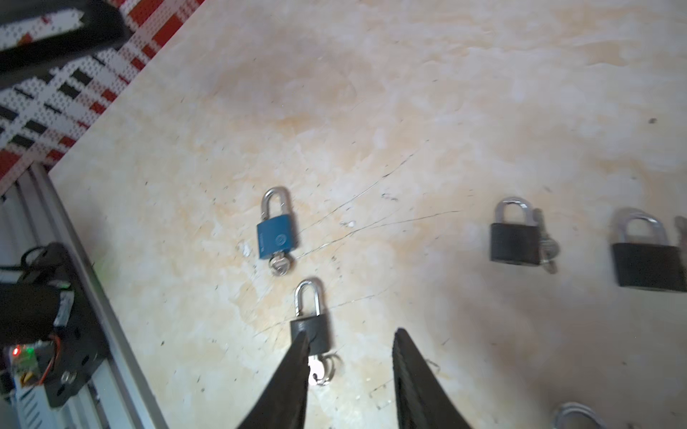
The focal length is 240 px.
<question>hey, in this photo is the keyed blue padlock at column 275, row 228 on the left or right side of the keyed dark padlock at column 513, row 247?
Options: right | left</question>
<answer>left</answer>
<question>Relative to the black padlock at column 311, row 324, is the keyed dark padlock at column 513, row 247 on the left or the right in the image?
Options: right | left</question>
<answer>right</answer>
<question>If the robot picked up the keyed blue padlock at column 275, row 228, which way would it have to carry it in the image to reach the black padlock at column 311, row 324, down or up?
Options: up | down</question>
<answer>down</answer>
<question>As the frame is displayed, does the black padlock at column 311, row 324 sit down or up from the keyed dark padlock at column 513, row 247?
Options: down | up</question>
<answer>down</answer>
